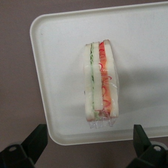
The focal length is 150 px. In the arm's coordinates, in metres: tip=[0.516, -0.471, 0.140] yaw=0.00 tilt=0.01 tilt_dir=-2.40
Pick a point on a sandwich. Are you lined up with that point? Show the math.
Sandwich: pixel (100, 82)
Where the gripper would land: (93, 113)
Gap right in the picture ≈ 0.010 m
Gap up in the picture ≈ 0.038 m
Picture right, in the arm's axes = (cos(yaw), sin(yaw)) = (cos(0.00), sin(0.00)) = (1.000, 0.000)
Picture up, in the arm's axes = (-sin(yaw), cos(yaw)) = (0.000, 1.000)
Move = gap right * picture right + gap up * picture up = 0.010 * (1.000, 0.000) + 0.038 * (0.000, 1.000) = (0.010, 0.038) m
Goal = tip + move = (0.516, -0.471) + (0.010, 0.038) = (0.526, -0.433) m
Distance to move = sqrt(0.010^2 + 0.038^2) = 0.039 m
Lined up (within 0.02 m)? 0.039 >= 0.02, so no
